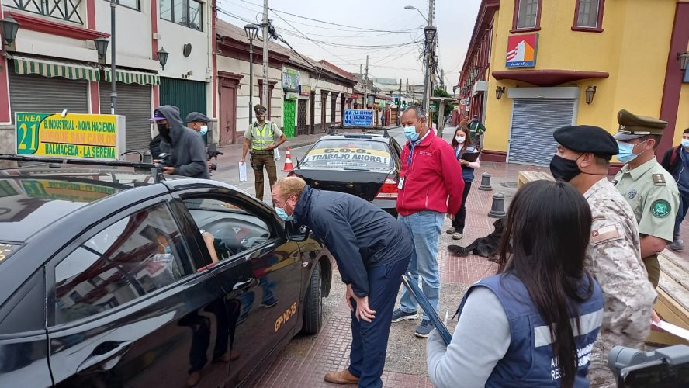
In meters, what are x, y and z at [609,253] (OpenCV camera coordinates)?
(1.01, 0.23, 1.82)

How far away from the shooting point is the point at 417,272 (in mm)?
4328

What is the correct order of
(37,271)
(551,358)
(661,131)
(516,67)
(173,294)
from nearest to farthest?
(551,358)
(37,271)
(173,294)
(661,131)
(516,67)

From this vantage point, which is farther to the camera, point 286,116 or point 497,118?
point 286,116

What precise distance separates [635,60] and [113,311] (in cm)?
1691

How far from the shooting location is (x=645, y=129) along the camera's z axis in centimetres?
258

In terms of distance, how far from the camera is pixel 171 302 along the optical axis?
2.10m

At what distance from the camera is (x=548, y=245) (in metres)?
1.41

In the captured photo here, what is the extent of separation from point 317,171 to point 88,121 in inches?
107

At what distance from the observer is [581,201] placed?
4.73ft

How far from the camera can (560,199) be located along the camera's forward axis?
1.42 m

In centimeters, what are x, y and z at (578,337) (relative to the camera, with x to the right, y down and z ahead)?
(70, 43, 143)

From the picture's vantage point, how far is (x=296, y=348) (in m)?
3.77

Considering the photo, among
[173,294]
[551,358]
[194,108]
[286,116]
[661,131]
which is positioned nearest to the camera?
[551,358]

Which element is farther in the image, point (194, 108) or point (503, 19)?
point (194, 108)

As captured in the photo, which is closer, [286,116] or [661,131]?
[661,131]

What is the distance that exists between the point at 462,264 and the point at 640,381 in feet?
16.5

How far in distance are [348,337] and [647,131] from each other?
2.63m

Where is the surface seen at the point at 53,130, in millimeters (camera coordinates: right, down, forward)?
(-3195, -693, 5230)

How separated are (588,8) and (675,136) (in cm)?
488

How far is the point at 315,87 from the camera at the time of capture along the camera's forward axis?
120 feet

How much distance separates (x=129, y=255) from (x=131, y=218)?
0.57ft

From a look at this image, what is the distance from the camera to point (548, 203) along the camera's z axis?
1421 mm
